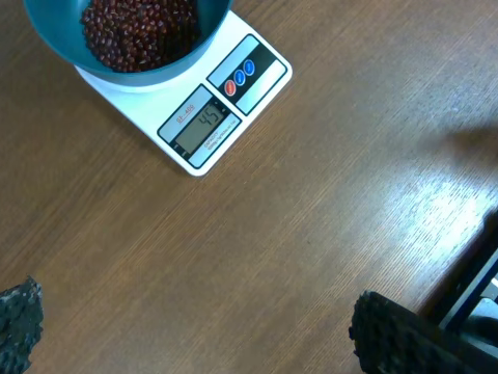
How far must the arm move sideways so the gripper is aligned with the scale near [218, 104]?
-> 15 mm right
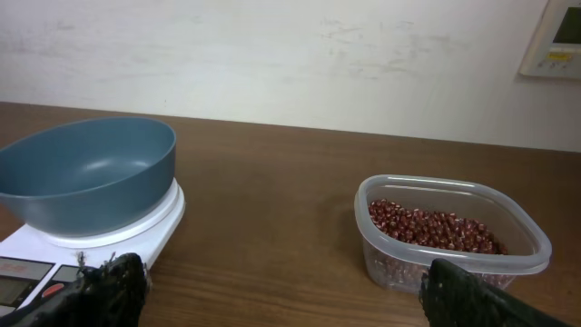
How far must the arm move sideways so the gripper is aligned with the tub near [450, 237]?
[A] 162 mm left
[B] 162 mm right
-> B
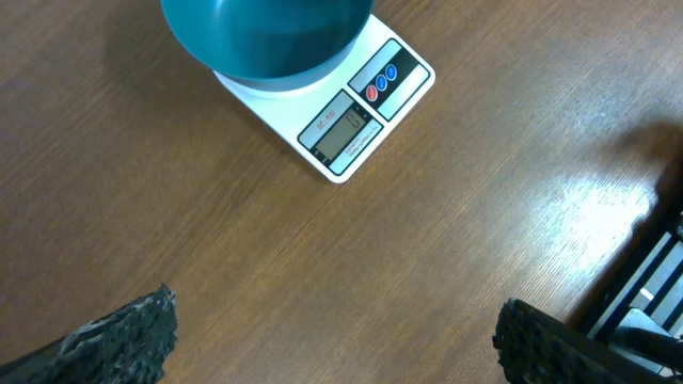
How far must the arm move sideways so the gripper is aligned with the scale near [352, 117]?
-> 11 mm right
